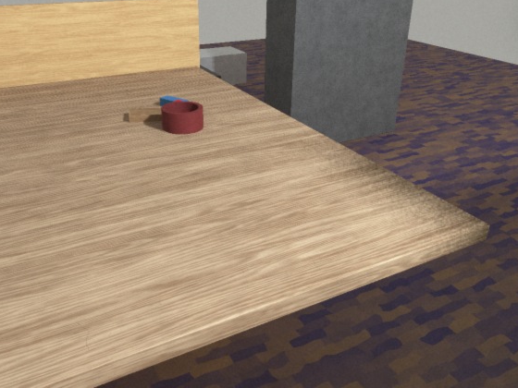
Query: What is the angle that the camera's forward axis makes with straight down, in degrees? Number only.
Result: 62
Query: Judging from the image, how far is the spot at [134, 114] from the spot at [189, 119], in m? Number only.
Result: 0.195
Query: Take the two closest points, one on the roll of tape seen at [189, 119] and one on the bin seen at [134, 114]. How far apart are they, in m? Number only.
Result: 0.008
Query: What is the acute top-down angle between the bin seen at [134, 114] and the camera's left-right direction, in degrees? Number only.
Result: 11
